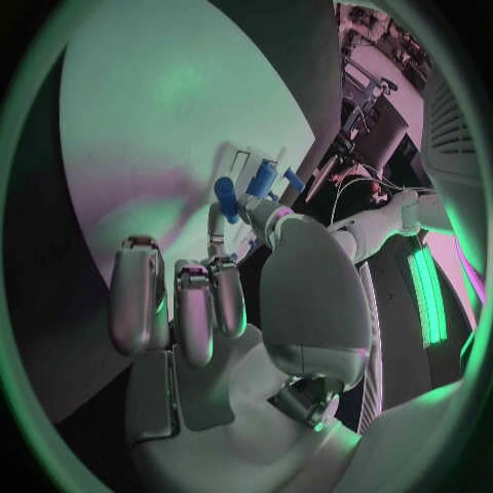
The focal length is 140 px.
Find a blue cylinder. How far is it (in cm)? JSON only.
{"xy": [261, 184], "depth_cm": 14.4}
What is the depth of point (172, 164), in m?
0.081
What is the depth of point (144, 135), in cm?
5.4
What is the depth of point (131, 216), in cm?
7.8
